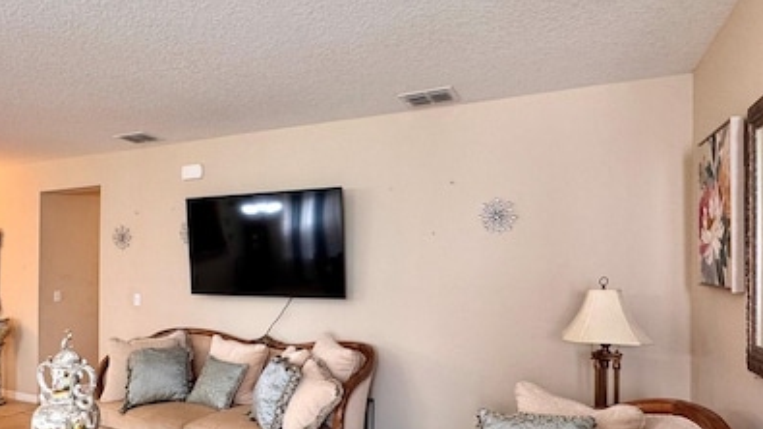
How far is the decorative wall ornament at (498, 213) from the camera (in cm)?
327.1
